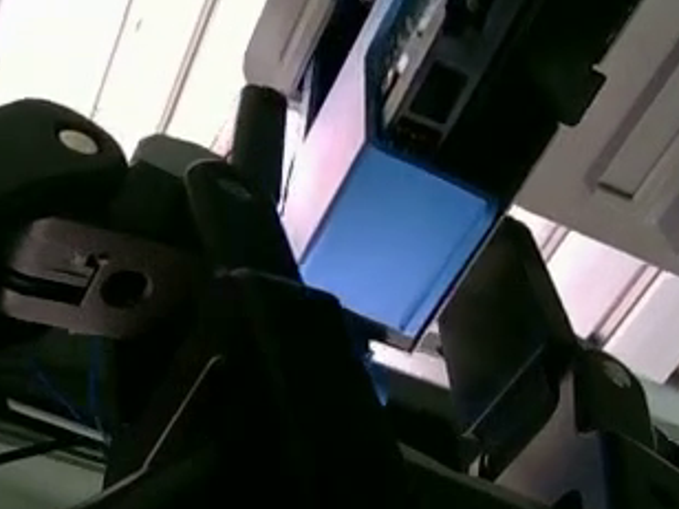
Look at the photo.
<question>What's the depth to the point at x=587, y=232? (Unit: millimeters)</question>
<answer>301 mm</answer>
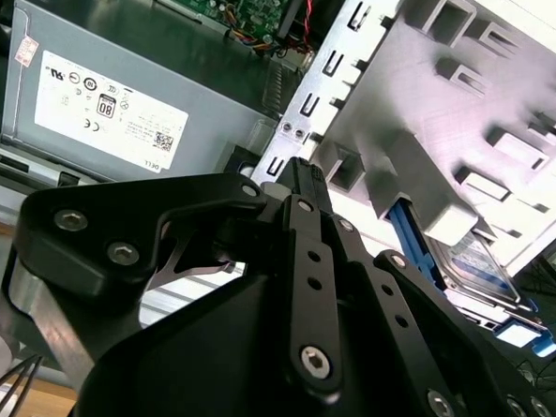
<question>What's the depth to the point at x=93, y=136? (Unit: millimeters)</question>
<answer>206 mm</answer>
